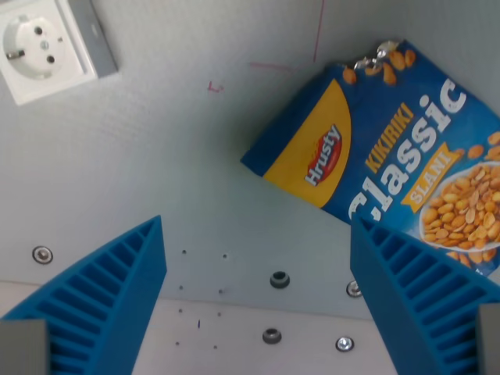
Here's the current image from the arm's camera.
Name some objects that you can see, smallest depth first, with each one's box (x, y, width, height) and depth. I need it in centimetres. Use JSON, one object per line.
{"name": "white power socket", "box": [0, 0, 116, 105], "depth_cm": 32.1}
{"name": "blue peanut snack bag", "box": [242, 42, 258, 234], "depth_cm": 34.6}

